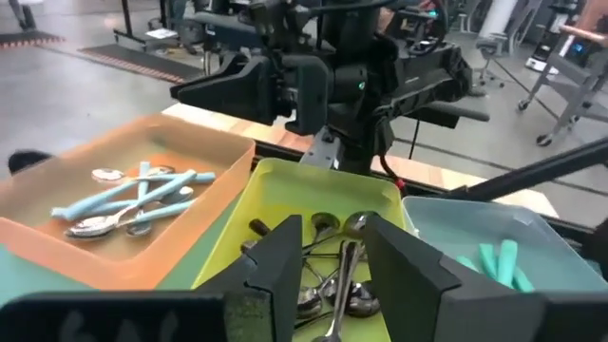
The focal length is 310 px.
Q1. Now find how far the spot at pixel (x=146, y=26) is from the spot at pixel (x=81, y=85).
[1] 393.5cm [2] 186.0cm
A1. [2]

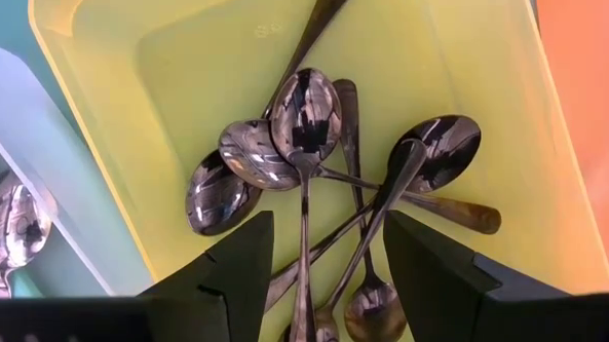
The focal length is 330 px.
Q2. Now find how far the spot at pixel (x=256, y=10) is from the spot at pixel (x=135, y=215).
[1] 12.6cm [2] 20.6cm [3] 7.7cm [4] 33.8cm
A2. [1]

